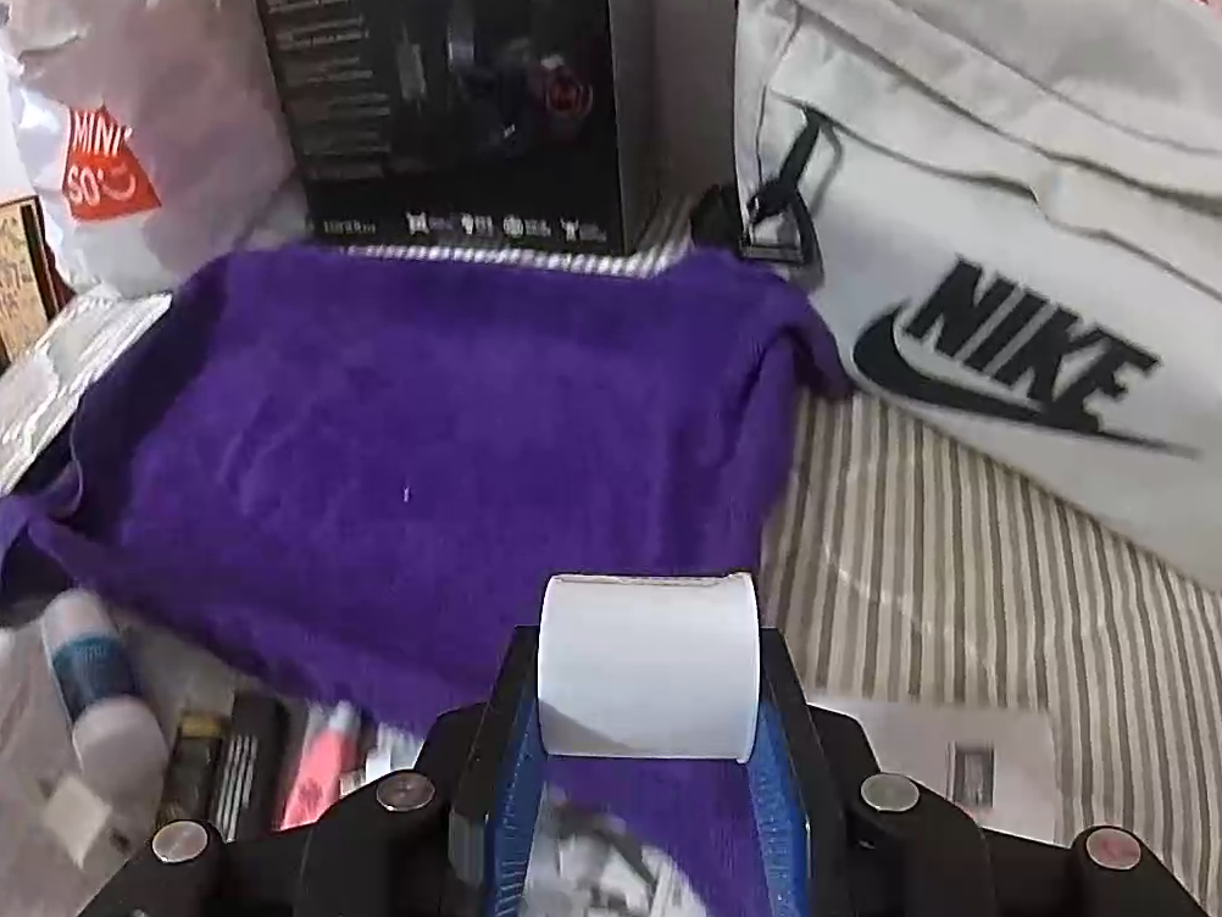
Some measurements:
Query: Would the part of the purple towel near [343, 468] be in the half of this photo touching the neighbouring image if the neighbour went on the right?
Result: No.
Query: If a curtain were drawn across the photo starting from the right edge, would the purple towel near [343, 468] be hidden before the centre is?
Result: No.
